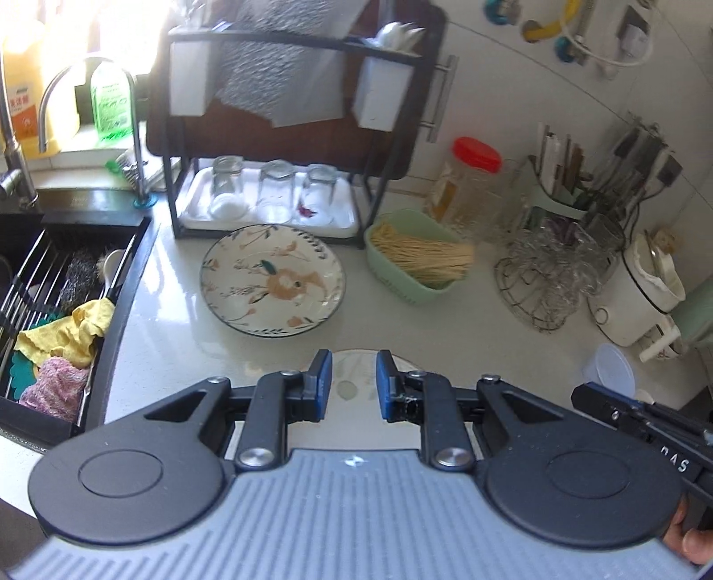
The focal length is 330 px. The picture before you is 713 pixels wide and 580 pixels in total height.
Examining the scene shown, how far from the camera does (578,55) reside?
1.334ft

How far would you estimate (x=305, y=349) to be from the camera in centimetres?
39.0

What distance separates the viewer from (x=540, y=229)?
0.497 m

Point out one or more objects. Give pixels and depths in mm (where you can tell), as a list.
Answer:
- white pot (637,294): 472 mm
- dish rack (268,222): 493 mm
- leaf-patterned plate (352,399): 353 mm
- black sink (134,249): 428 mm
- green basket (415,263): 453 mm
- wire glass stand (544,283)

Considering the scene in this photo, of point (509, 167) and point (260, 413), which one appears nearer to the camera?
point (260, 413)

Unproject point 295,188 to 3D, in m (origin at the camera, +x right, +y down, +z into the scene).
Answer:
(-0.095, -0.143, 0.503)

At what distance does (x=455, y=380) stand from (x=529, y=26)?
0.583 m

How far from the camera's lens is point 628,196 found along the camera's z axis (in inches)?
22.54

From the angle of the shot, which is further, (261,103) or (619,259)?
(619,259)

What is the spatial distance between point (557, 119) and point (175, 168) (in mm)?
697

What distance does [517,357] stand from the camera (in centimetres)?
46.2

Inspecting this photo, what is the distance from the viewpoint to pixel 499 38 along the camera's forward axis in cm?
41.6

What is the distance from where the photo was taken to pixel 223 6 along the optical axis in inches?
9.69

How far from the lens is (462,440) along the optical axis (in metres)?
0.066

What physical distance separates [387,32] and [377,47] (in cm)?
2.7

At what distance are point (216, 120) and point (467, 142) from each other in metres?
0.409

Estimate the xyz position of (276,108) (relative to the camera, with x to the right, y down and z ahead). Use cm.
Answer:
(-9.5, -20.3, 35.4)
